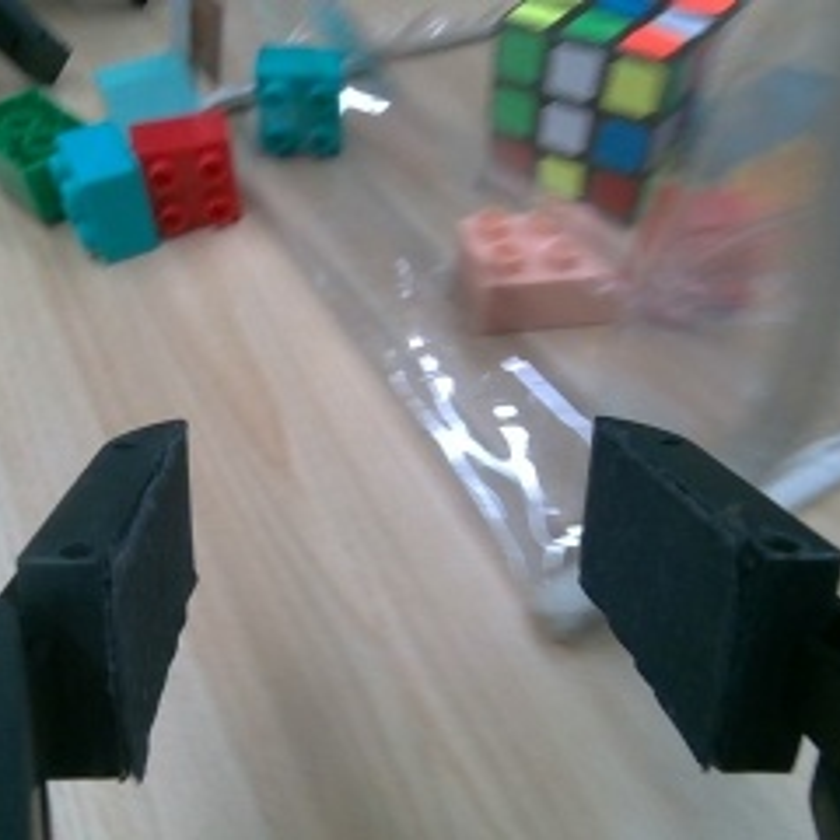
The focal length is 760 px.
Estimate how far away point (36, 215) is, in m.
0.262
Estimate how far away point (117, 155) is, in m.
0.235
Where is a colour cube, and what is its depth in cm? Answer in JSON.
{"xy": [596, 57], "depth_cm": 21.9}
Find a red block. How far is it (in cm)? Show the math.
Location: (183, 148)
Edge pixels: (176, 120), (197, 226)
Size in the image = √((197 - 176)² + (226 - 120)²) = 108 px
True size ≈ 3.4 cm
Depth = focal length × true size / size in the image = 760 × 3.4 / 108 = 23.9 cm
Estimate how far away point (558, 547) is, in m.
0.183
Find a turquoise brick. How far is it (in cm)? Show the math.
Location: (96, 166)
Edge pixels: (81, 127), (124, 257)
Size in the image = √((124 - 81)² + (257 - 127)²) = 137 px
True size ≈ 4.2 cm
Depth = focal length × true size / size in the image = 760 × 4.2 / 137 = 23.3 cm
